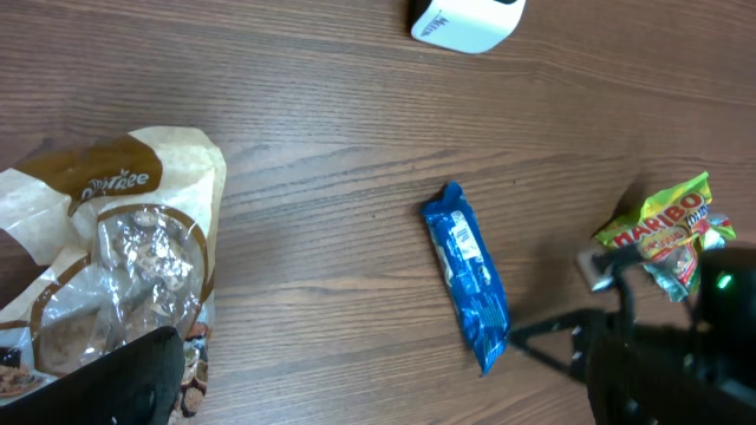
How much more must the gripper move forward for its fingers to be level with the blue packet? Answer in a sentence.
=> The blue packet is 23.5 cm ahead.
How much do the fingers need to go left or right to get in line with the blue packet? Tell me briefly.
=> For the blue packet: 9.3 cm right.
